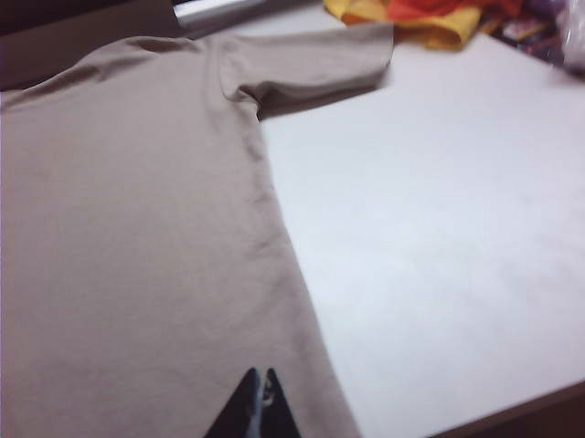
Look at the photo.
how far the T-shirt at pixel (153,285) from gripper fingers
I estimate 24.1 cm.
